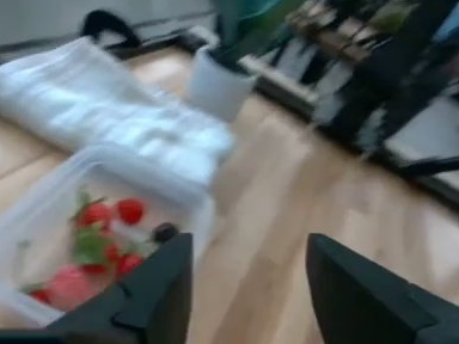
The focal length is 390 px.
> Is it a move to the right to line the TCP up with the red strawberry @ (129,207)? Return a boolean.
false
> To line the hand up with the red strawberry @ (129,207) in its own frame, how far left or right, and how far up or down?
left: 9.3 cm, down: 8.1 cm
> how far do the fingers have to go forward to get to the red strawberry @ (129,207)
22.4 cm
